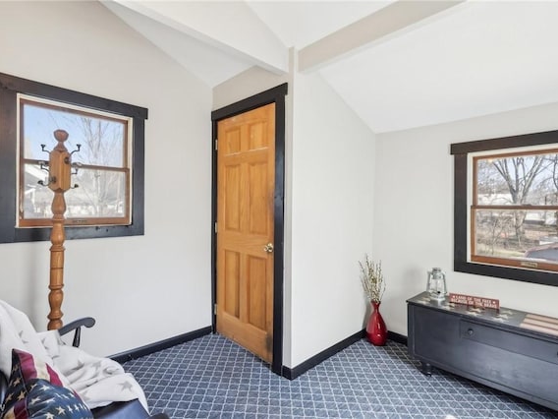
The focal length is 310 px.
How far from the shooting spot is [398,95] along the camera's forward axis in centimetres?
267

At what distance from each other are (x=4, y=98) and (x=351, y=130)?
8.69 feet

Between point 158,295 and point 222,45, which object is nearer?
point 222,45

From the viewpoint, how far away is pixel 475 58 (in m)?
2.14

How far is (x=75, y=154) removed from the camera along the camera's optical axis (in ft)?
7.53

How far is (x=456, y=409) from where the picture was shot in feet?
6.93

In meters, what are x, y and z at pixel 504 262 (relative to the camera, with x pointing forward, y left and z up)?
(2.54, -1.76, -0.41)

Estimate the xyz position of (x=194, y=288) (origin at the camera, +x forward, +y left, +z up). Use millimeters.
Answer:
(3030, 835, -774)

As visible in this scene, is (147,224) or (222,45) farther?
(147,224)

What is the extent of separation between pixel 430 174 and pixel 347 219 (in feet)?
2.79

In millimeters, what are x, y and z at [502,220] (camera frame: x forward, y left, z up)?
(2557, -1759, -89)

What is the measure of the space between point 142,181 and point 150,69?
0.98 meters

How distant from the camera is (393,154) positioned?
315 cm

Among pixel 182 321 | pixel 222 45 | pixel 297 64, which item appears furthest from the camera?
pixel 182 321

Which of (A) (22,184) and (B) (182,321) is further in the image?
(B) (182,321)

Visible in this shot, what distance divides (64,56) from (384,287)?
134 inches

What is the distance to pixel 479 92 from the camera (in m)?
2.43

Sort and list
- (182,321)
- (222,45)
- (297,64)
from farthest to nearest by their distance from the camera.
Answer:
(182,321) → (297,64) → (222,45)

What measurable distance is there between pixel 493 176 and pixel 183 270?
2.79 meters

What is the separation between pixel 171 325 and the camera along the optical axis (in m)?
2.85

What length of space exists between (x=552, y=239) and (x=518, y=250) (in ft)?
0.73

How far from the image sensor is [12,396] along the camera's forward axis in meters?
0.89

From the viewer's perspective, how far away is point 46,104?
84.9 inches
